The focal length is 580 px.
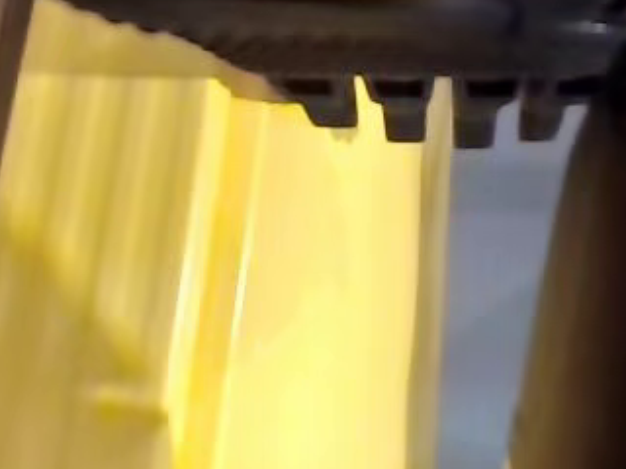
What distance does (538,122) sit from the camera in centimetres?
9.5

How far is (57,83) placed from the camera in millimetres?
125

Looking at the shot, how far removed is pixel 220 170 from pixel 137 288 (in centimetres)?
2.6

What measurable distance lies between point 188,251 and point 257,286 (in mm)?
19

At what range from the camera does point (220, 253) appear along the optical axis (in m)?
0.120

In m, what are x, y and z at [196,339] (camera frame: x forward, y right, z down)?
(0.117, -0.021, 0.019)

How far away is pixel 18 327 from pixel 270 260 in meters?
0.046

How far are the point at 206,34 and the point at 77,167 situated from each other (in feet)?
0.220

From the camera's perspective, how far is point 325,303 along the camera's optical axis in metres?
0.185

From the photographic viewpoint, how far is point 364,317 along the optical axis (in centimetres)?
24.3

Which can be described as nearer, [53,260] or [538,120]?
[538,120]

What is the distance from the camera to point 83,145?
0.122 metres

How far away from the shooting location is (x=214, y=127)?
0.394 ft

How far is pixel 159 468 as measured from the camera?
11.5cm

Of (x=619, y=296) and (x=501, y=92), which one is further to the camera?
(x=501, y=92)

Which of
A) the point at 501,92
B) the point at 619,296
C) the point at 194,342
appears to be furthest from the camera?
the point at 194,342

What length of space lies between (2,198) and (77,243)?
0.018 m

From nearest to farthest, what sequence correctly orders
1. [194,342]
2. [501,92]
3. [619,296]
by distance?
[619,296] < [501,92] < [194,342]

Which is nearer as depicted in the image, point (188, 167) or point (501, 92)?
point (501, 92)

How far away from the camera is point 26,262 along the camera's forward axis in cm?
12.3

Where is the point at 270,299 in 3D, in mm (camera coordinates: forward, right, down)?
(139, -9, 15)

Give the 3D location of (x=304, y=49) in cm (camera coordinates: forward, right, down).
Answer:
(6.5, -0.1, -2.0)

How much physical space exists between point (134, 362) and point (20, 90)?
5.8cm
